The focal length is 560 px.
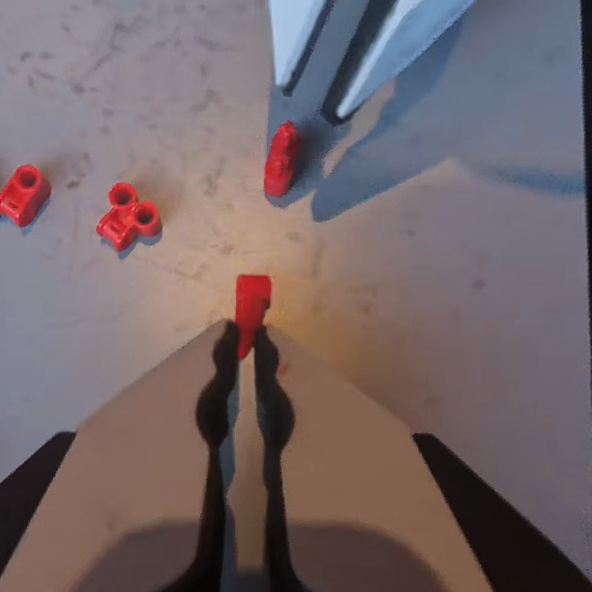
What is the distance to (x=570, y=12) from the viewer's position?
7.32 inches

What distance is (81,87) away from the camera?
6.60 inches

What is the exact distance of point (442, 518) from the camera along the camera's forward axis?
3.06 inches

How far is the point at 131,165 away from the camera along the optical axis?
16.4 cm

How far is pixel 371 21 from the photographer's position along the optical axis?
12.6 centimetres

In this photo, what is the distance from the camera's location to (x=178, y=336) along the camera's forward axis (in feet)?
0.50

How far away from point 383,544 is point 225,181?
117 mm

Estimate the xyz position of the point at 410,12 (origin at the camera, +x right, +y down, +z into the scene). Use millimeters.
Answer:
(21, -53, 121)

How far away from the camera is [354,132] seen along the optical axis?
0.17 m

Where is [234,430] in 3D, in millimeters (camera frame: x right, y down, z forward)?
(-17, 37, 148)

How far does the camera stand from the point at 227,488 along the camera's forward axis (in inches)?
5.67

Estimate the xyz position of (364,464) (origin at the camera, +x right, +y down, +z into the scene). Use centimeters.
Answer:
(1.1, 2.7, 8.7)

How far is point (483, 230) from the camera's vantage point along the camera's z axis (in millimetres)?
168
